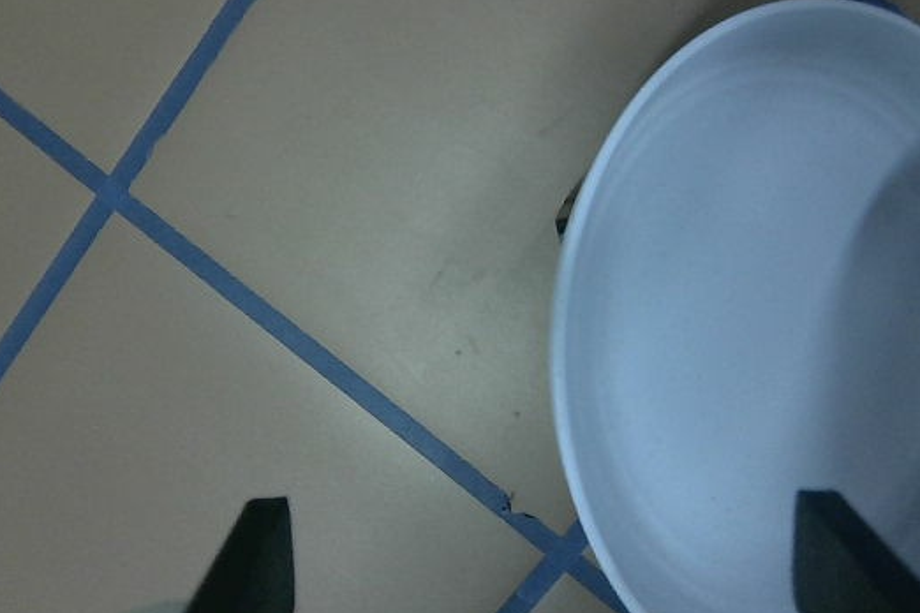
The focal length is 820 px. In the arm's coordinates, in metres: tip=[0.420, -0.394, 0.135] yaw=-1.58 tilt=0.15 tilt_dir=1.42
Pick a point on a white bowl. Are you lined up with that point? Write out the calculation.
White bowl: pixel (795, 286)
Spot straight below the gripper: (570, 329)
Error right in the picture: about 0.081 m
Error up in the picture: about 0.019 m
Picture right, in the arm's axes = (cos(yaw), sin(yaw)) = (cos(-1.58), sin(-1.58)) = (-0.009, -1.000)
Picture up, in the arm's axes = (-sin(yaw), cos(yaw)) = (1.000, -0.009)
Move = error right * picture right + error up * picture up = 0.081 * (-0.009, -1.000) + 0.019 * (1.000, -0.009) = (0.018, -0.081) m
Target = tip + move = (0.420, -0.394) + (0.018, -0.081) = (0.438, -0.475) m
Length of the move = sqrt(0.018^2 + (-0.081)^2) = 0.083 m
Lined up (within 0.02 m)? 0.083 >= 0.02, so no
